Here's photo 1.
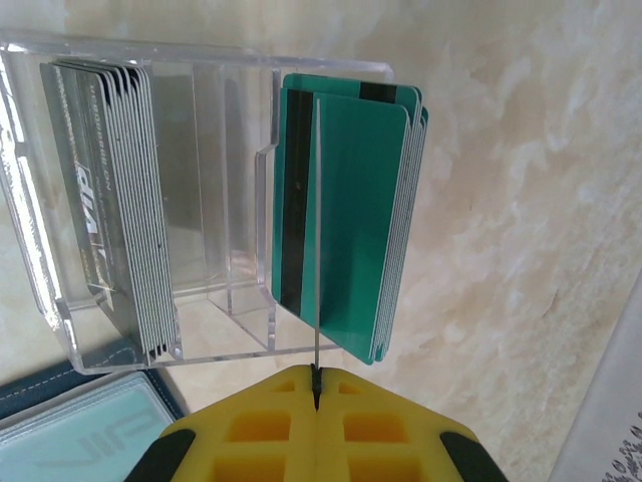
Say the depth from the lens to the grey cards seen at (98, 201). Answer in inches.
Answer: In camera coordinates, the grey cards seen at (98, 201) have a depth of 4.6 in.
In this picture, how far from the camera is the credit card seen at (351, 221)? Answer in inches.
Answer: The depth of the credit card seen at (351, 221) is 4.9 in.
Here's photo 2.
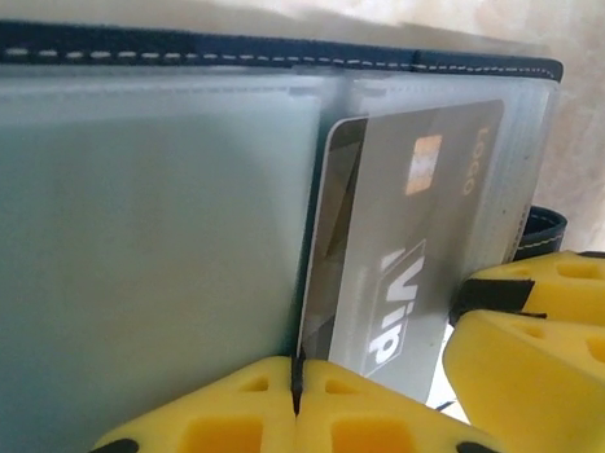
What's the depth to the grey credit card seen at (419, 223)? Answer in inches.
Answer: The grey credit card seen at (419, 223) appears at a camera distance of 4.0 in.
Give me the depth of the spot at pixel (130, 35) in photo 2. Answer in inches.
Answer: Looking through the camera, the spot at pixel (130, 35) in photo 2 is about 2.4 in away.
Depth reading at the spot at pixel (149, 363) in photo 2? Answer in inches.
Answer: The camera is separated from the spot at pixel (149, 363) in photo 2 by 2.9 in.
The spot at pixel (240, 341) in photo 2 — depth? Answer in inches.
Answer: Measured from the camera, the spot at pixel (240, 341) in photo 2 is 3.3 in away.
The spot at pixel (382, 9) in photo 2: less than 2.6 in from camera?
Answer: no
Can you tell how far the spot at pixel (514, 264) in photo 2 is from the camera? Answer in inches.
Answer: Judging by eye, the spot at pixel (514, 264) in photo 2 is 5.2 in from the camera.
